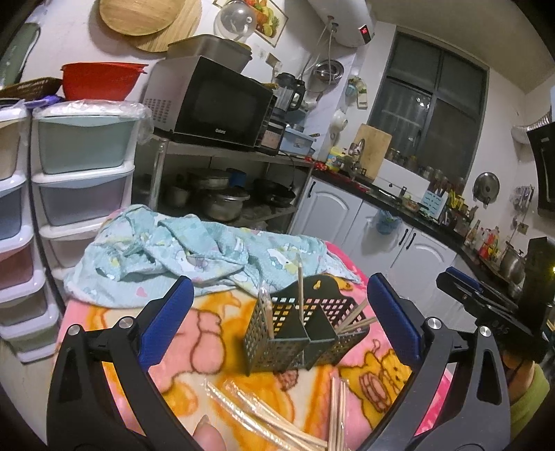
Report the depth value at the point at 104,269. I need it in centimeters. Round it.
30 cm.

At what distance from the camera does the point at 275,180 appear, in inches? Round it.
66 in.

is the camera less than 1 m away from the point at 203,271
Yes.

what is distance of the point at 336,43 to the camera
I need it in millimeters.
1404 mm.

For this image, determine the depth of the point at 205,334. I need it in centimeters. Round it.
31 cm.

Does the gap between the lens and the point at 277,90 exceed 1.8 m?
No.

